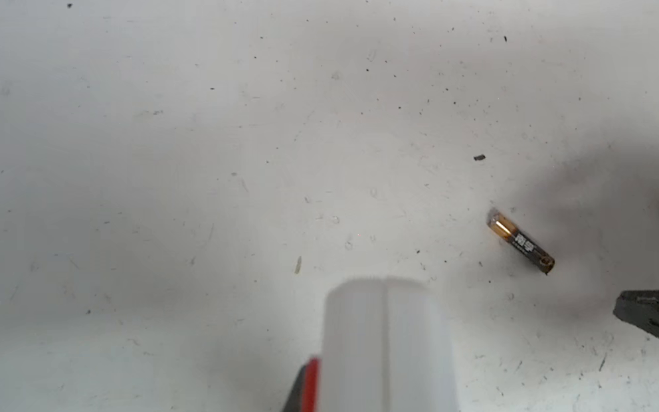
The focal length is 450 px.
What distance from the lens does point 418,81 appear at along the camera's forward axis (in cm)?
27.9

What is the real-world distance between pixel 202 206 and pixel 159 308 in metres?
0.047

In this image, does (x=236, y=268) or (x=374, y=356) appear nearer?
(x=374, y=356)

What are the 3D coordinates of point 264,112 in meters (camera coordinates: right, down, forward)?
(-0.036, -0.051, 0.253)

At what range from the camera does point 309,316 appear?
9.39 inches

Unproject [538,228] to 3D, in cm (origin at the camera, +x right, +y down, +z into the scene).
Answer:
(13.2, 1.2, 27.8)

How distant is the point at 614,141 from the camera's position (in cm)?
30.7

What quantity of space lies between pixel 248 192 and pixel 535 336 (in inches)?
7.09

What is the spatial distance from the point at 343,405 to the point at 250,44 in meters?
0.228

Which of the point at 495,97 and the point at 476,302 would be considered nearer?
the point at 476,302

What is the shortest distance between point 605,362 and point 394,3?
9.67 inches

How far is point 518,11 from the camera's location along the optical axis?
1.022ft

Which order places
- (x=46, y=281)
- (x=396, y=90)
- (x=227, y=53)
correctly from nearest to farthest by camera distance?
(x=46, y=281)
(x=227, y=53)
(x=396, y=90)

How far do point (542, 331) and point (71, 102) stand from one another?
0.922 feet

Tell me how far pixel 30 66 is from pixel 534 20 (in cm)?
32.3

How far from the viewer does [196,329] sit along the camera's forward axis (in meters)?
0.226

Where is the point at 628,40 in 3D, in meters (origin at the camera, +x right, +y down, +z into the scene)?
(0.243, -0.125, 0.332)

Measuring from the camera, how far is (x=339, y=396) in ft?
0.223

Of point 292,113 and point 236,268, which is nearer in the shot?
point 236,268

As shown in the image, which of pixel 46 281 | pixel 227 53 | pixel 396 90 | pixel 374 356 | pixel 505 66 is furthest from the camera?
pixel 505 66

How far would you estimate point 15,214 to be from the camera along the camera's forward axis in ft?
0.714

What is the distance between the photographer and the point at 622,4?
0.340 m

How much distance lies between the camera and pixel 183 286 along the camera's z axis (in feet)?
0.748
